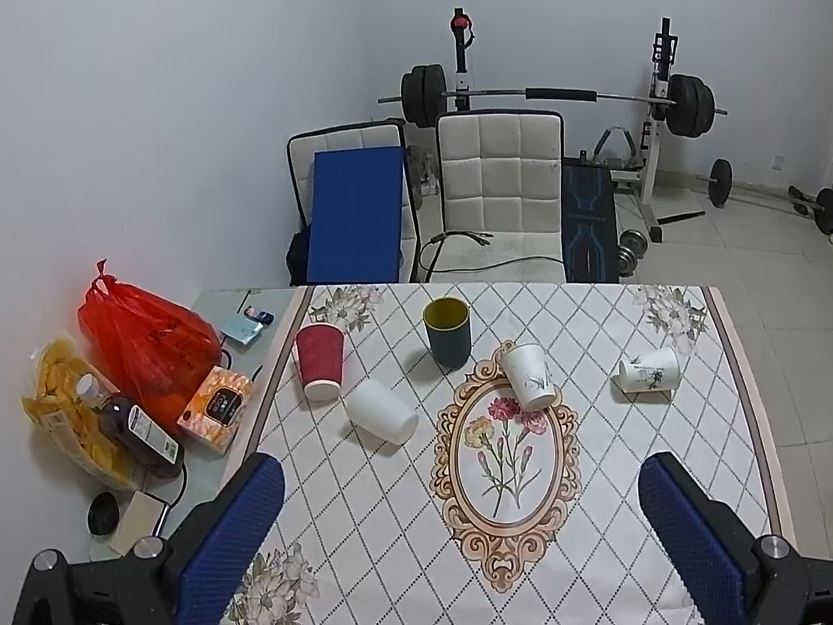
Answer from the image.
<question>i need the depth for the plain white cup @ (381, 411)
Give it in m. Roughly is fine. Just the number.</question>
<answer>0.63</answer>
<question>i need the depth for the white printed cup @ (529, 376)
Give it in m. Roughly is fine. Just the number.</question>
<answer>0.66</answer>
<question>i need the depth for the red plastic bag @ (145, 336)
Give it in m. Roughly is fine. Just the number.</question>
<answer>0.63</answer>
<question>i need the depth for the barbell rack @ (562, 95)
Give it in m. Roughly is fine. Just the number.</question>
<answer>1.84</answer>
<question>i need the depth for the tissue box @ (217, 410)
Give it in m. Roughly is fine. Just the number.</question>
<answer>0.66</answer>
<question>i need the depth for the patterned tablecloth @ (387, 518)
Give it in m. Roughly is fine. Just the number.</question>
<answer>0.58</answer>
